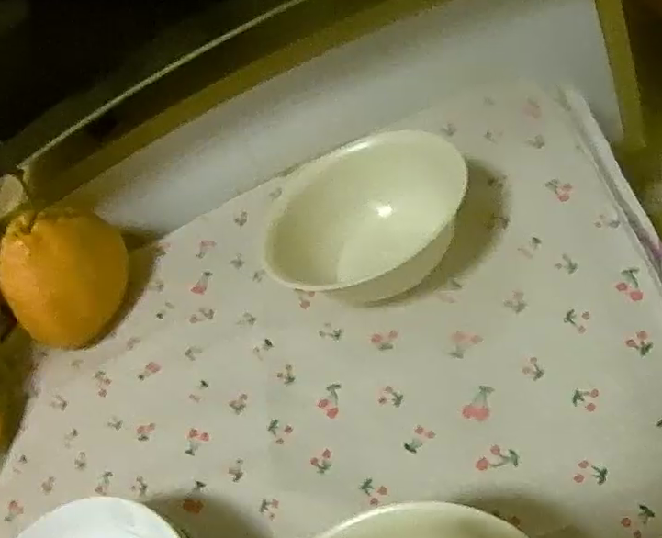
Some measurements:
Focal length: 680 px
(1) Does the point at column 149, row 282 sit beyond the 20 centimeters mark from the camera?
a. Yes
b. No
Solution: a
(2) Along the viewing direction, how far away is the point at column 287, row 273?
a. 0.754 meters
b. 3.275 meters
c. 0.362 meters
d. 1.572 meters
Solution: c
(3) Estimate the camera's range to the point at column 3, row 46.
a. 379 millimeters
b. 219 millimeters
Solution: a
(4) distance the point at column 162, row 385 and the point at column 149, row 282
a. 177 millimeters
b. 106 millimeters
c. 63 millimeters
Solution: b
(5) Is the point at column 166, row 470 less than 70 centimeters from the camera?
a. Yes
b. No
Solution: a
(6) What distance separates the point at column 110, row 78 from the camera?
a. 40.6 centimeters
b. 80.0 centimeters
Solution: a
